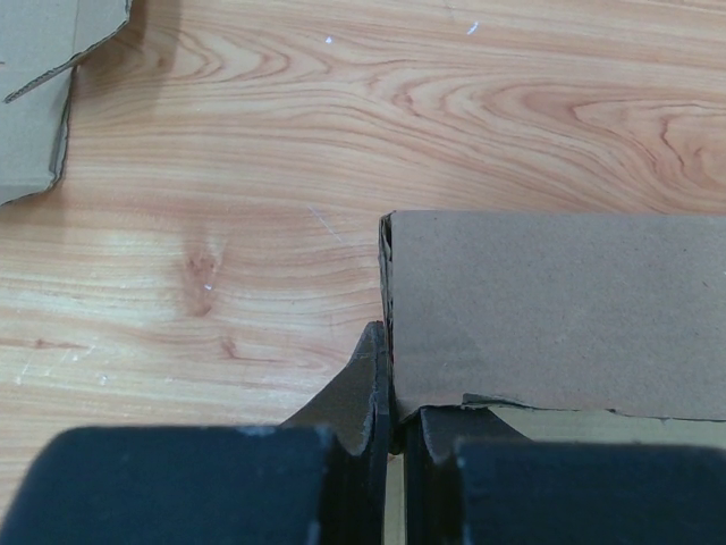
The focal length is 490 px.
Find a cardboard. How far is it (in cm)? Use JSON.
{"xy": [695, 318], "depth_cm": 10.3}
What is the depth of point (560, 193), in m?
0.205
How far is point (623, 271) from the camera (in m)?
0.106
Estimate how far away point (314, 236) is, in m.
0.202
